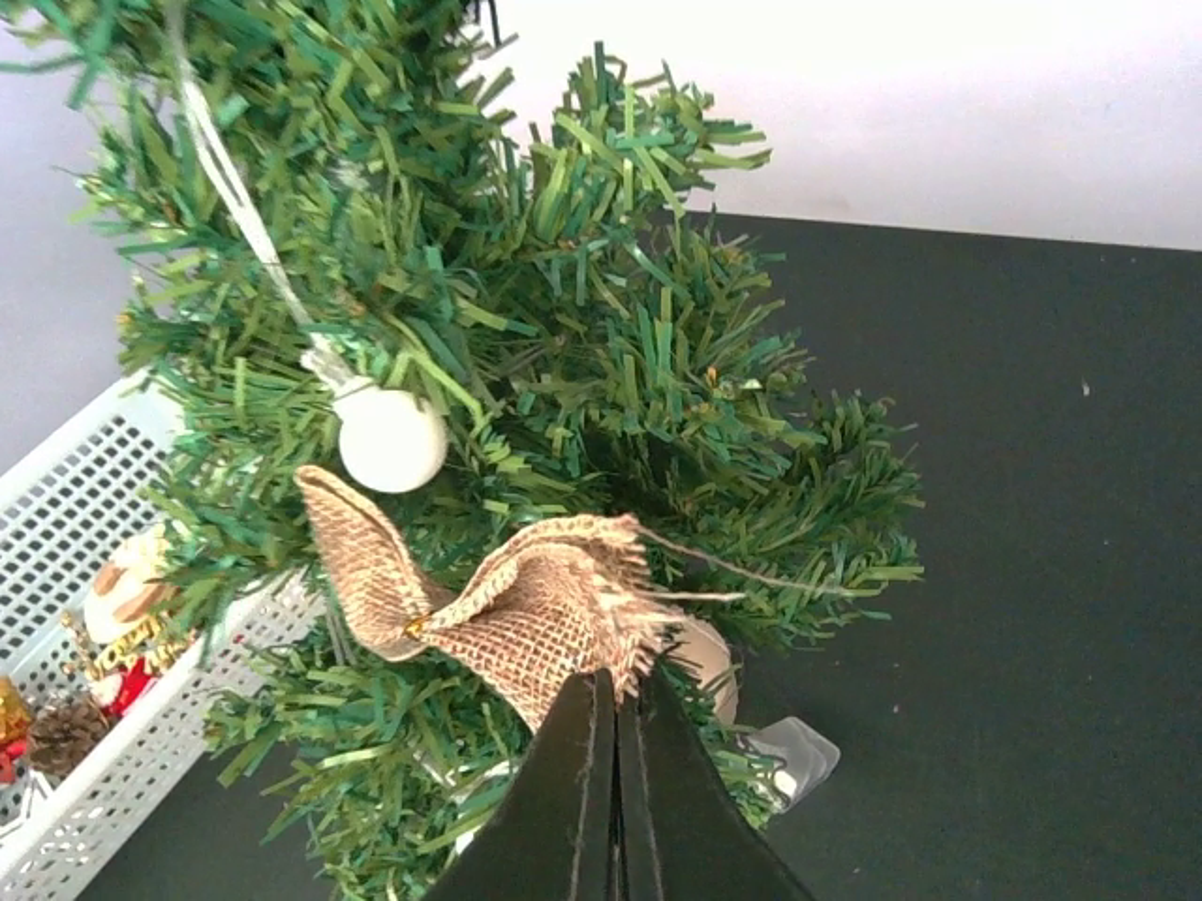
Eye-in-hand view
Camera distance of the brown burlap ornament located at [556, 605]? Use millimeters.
100 millimeters.
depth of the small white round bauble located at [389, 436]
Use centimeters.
12.0 centimeters.
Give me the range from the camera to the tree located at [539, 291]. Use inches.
5.6 inches.
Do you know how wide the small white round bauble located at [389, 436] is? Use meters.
0.017 meters.
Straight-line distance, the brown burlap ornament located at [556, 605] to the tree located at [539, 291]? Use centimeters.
6.8 centimeters.
